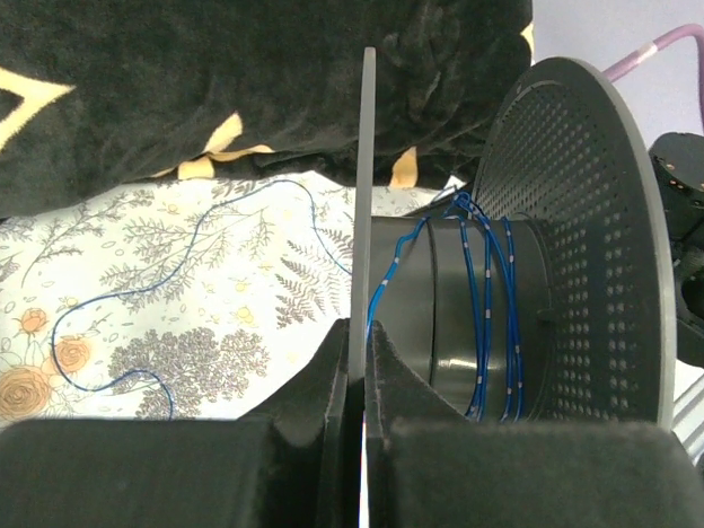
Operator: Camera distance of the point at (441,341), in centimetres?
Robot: 15 centimetres
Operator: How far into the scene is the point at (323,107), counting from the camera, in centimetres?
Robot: 42 centimetres
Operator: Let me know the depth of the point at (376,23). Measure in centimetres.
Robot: 39 centimetres
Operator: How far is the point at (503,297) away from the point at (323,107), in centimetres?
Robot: 31 centimetres
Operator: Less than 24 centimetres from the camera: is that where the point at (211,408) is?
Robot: No
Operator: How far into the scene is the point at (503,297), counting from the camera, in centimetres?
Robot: 15 centimetres
